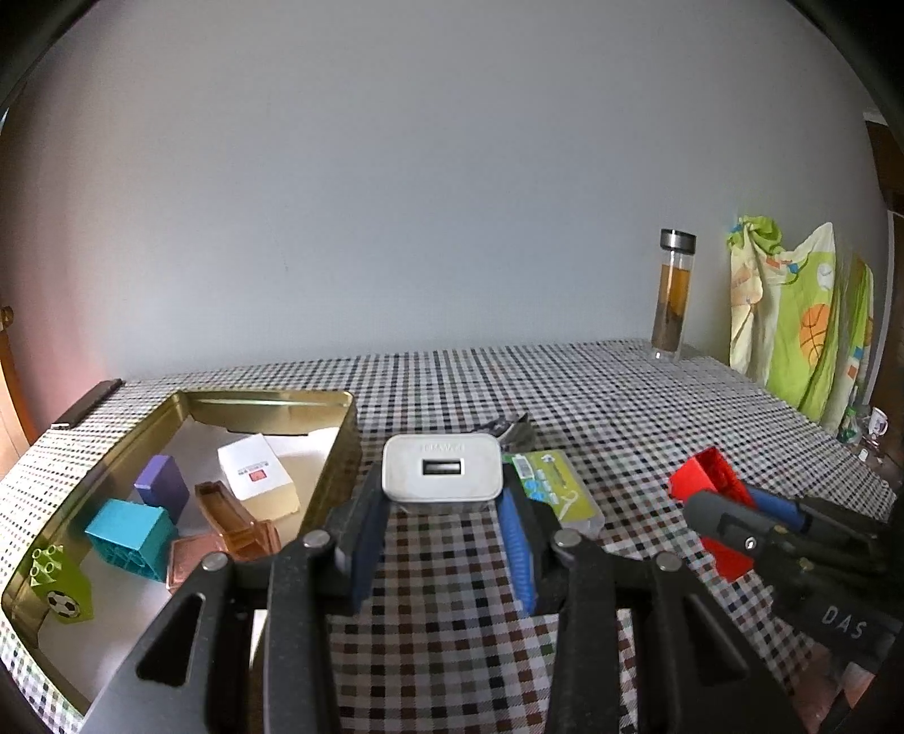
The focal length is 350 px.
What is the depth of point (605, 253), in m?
0.495
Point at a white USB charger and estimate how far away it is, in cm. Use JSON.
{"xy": [442, 467], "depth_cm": 10.7}
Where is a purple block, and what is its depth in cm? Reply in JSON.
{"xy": [161, 487], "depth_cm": 17.1}
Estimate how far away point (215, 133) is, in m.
0.323
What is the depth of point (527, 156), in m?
0.415
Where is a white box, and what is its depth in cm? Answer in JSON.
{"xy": [256, 472], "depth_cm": 20.1}
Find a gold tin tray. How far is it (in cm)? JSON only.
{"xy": [339, 446], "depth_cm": 21.4}
